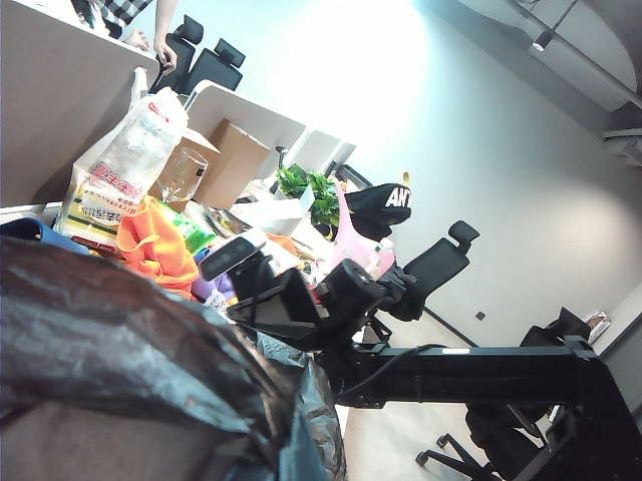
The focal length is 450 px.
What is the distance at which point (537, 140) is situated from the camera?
4898mm

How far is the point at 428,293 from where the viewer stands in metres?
3.37

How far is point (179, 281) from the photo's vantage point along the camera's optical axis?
2.813 ft

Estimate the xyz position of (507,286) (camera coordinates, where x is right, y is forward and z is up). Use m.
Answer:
(2.010, 5.173, -0.503)

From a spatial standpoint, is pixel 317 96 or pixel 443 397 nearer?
pixel 443 397

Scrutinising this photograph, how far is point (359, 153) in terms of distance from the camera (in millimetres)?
5026

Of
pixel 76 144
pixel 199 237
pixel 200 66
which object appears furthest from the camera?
pixel 200 66

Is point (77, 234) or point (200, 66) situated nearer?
point (77, 234)

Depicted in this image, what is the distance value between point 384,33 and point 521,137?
182.7cm

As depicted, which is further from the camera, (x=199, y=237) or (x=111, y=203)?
(x=199, y=237)

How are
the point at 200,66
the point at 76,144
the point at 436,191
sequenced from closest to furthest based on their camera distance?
the point at 76,144, the point at 200,66, the point at 436,191

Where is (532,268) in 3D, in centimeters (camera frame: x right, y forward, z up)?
(227.0, 512.4, -29.5)

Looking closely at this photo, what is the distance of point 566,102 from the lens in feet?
15.79

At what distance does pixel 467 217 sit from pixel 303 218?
3.96 metres

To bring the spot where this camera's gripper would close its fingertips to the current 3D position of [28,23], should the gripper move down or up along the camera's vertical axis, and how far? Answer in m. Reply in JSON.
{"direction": "up", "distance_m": 0.308}

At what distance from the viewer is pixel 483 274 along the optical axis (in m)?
5.17

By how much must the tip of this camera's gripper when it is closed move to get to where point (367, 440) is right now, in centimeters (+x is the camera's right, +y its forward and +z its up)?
(20.9, 230.9, -100.9)

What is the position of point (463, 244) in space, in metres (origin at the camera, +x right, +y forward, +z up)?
(1.015, 3.442, -0.017)

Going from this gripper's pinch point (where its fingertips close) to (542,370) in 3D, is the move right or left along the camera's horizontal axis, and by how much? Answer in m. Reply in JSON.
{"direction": "right", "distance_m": 0.202}

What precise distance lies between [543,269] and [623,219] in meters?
0.98

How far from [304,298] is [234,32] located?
16.853 ft

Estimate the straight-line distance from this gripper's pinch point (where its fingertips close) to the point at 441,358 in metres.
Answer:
0.37

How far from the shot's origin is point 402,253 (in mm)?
5190

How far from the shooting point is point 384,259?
1.50 meters

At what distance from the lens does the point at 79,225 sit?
2.495 feet

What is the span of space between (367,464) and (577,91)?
4404 mm

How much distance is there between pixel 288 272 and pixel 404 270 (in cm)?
326.2
